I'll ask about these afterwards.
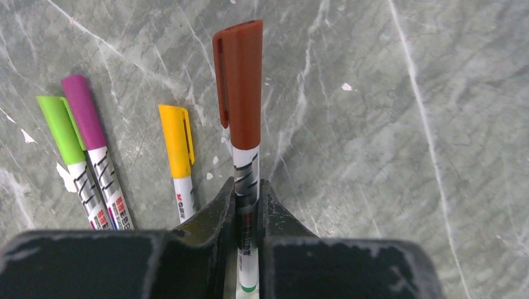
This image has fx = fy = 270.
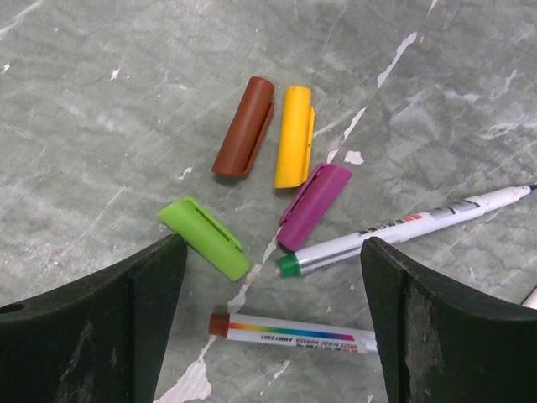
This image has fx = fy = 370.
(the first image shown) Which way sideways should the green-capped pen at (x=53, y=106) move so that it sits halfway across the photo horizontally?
Right.
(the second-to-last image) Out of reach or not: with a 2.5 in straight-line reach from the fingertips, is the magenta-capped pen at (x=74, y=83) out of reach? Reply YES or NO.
YES.
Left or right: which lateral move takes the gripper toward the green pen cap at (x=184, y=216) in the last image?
Left.
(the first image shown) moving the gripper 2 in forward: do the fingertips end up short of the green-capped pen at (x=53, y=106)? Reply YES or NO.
NO.
